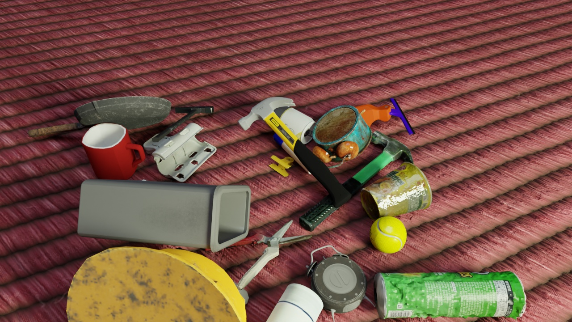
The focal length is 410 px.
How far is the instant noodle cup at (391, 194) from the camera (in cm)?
79.4
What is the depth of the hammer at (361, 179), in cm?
85.7
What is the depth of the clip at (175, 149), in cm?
89.7
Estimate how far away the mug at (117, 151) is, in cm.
85.7
